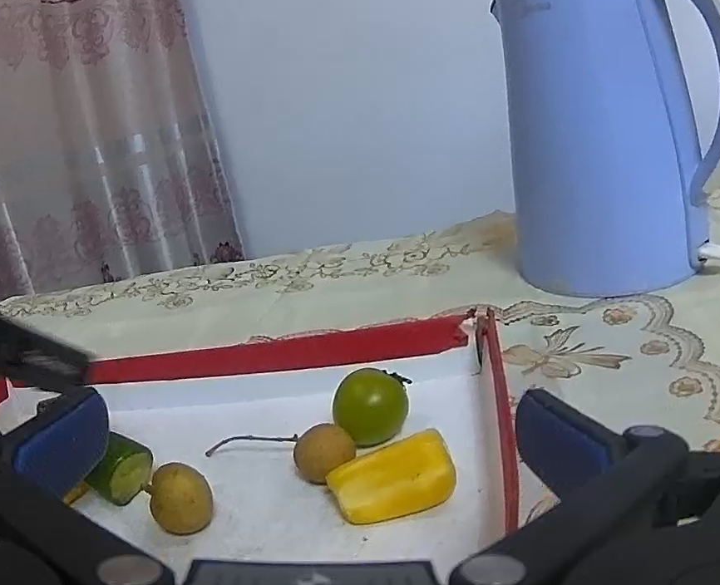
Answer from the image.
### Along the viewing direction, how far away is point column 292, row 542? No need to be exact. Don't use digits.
Twenty-four centimetres

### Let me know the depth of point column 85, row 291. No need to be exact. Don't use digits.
Sixty-nine centimetres

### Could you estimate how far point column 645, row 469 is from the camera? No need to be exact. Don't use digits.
Eight centimetres

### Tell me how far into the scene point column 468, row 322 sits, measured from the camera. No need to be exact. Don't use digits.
Thirty-three centimetres

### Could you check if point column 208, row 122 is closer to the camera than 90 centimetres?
No

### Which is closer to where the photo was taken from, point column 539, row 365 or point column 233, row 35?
Point column 539, row 365

